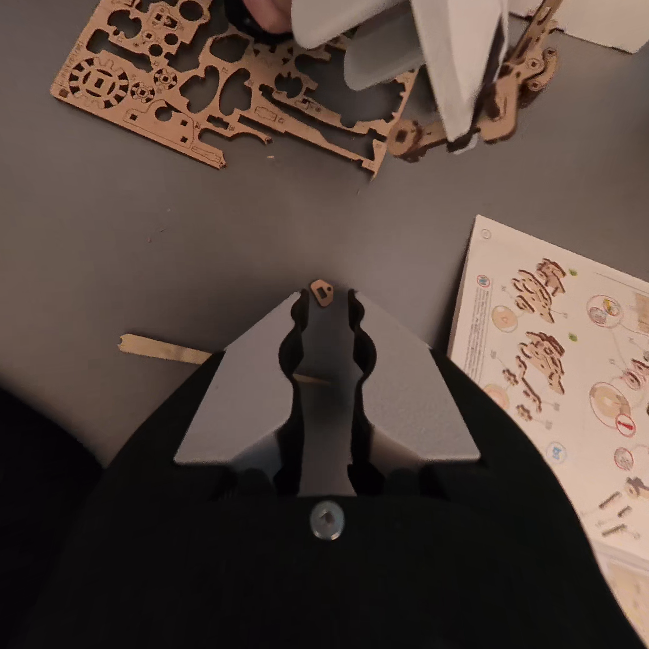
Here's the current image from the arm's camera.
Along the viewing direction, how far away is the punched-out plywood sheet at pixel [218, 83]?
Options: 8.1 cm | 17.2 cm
17.2 cm
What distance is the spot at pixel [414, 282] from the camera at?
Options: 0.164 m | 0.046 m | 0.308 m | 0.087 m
0.164 m
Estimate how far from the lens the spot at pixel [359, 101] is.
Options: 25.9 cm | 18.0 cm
18.0 cm
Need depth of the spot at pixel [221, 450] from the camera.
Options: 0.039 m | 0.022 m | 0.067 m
0.067 m
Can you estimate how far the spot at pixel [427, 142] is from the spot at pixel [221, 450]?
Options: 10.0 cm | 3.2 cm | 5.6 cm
10.0 cm
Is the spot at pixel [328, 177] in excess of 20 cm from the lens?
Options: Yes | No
No
